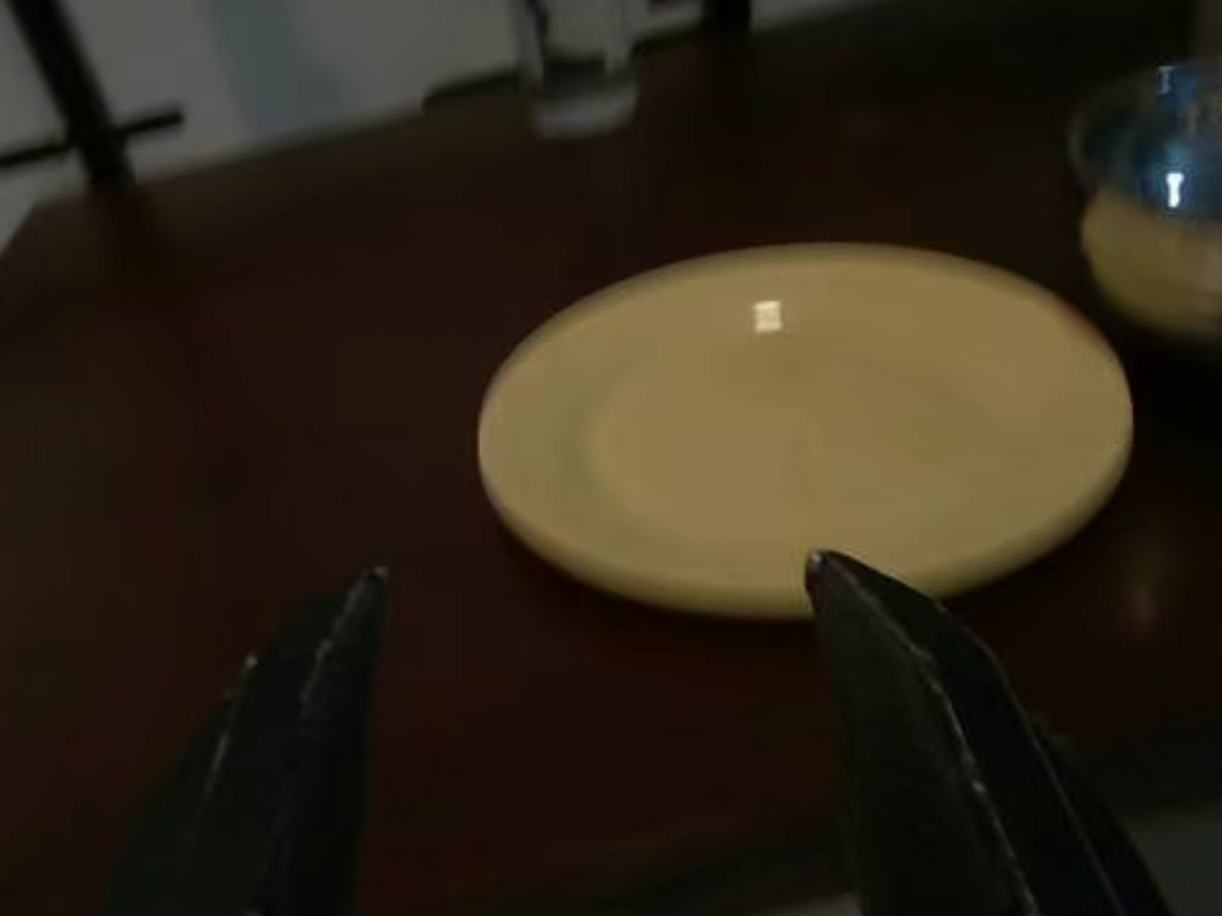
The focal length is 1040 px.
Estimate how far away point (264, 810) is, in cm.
7.3
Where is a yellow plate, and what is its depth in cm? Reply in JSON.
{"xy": [743, 412], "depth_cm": 36.7}
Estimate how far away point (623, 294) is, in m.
0.429
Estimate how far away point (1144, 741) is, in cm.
23.3
